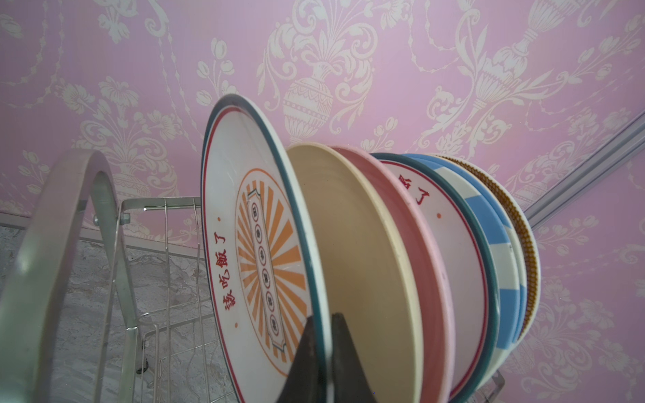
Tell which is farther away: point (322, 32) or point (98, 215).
Point (322, 32)
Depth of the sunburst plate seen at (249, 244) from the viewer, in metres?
~0.182m
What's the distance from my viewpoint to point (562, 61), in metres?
~0.367m
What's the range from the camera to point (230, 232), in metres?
~0.201m
